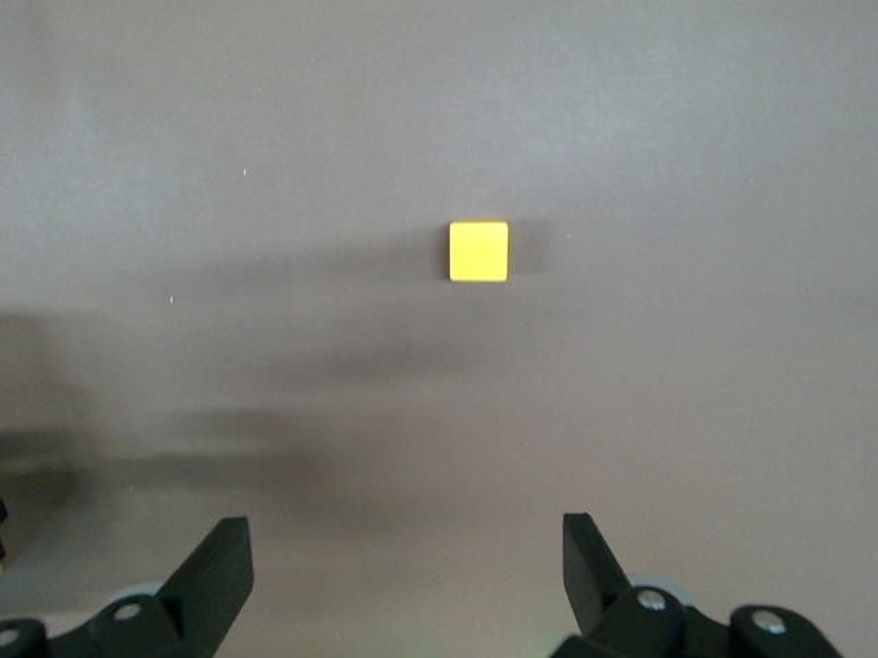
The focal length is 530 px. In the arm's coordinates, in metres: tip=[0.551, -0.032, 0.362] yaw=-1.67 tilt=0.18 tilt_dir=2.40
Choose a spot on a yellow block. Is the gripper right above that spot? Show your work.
Yellow block: at (480, 243)
Going straight down, the gripper lands at: (467, 295)
Gap right in the picture ≈ 0.014 m
Gap up in the picture ≈ 0.055 m
Picture right, in the arm's axes = (cos(yaw), sin(yaw)) = (cos(-1.67), sin(-1.67)) = (-0.099, -0.995)
Picture up, in the arm's axes = (-sin(yaw), cos(yaw)) = (0.995, -0.099)
Move = gap right · picture right + gap up · picture up = 0.014 · (-0.099, -0.995) + 0.055 · (0.995, -0.099) = (0.053, -0.019) m
Goal = tip + move = (0.551, -0.032) + (0.053, -0.019) = (0.604, -0.051) m
Length of the move = √(0.053² + (-0.019)²) = 0.056 m
Lined up (within 0.02 m)? 0.056 ≥ 0.02, so no
